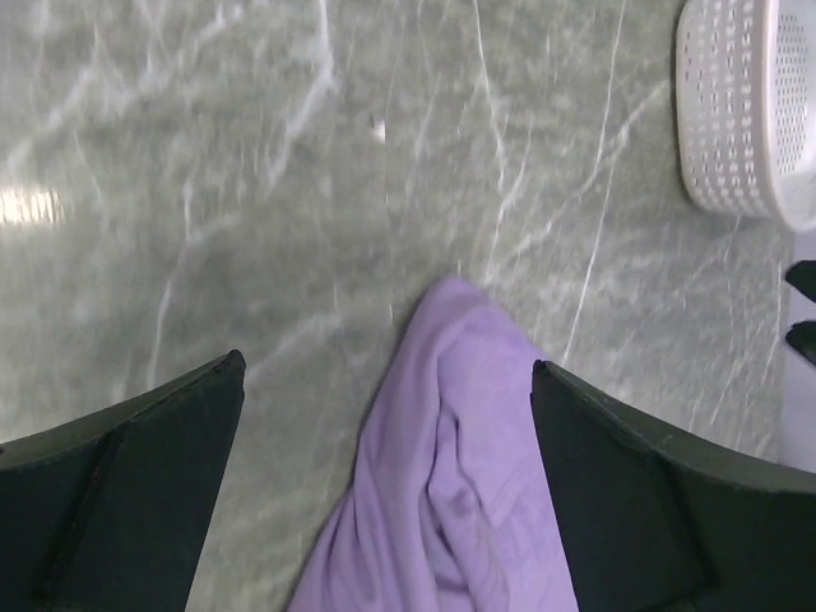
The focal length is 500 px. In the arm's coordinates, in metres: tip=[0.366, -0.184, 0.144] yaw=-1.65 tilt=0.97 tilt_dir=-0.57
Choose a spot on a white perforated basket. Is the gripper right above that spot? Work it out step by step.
White perforated basket: pixel (746, 60)
Going straight down, the gripper lands at: (253, 328)
Gap right in the image ≈ 0.342 m
Gap up in the image ≈ 0.191 m
Image right, in the arm's axes = (cos(yaw), sin(yaw)) = (cos(-1.65), sin(-1.65)) = (-0.079, -0.997)
Image up, in the arm's axes = (-sin(yaw), cos(yaw)) = (0.997, -0.079)
Move = gap right × image right + gap up × image up = 0.342 × (-0.079, -0.997) + 0.191 × (0.997, -0.079) = (0.163, -0.356) m
Target = tip + move = (0.366, -0.184) + (0.163, -0.356) = (0.529, -0.540) m
Length of the move = √(0.163² + (-0.356)²) = 0.392 m
Lined up (within 0.02 m)? 0.392 ≥ 0.02, so no
